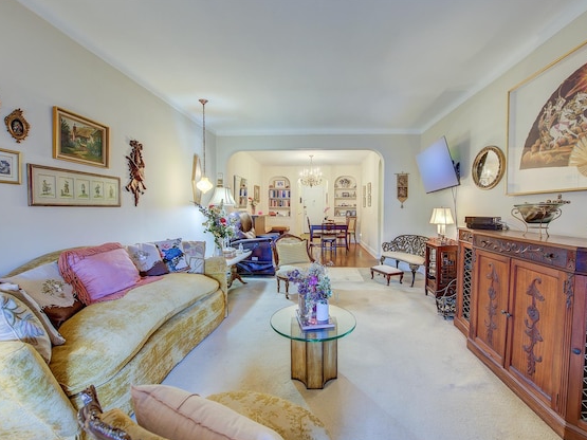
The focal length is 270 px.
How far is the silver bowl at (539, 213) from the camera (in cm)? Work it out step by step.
Edges: (511, 213), (561, 213)
Real span ≈ 35.9 cm
Apparent span = 561 − 511 = 50 px
Depth = focal length × real span ÷ apparent span = 270 × 35.9 ÷ 50 = 193.9 cm
